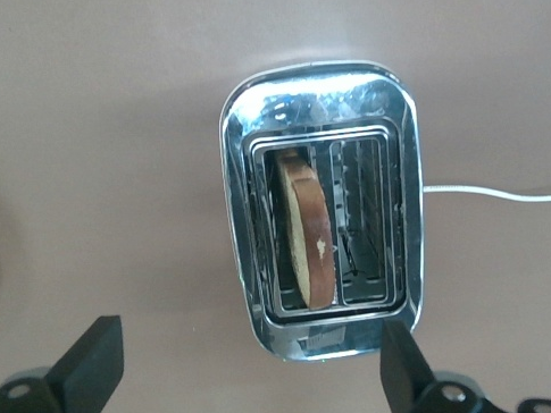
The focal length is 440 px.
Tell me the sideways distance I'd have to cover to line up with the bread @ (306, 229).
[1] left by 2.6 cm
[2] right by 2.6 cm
2
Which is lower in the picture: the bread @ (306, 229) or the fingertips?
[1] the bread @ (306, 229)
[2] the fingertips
2
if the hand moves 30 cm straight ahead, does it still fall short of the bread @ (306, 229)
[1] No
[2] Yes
1
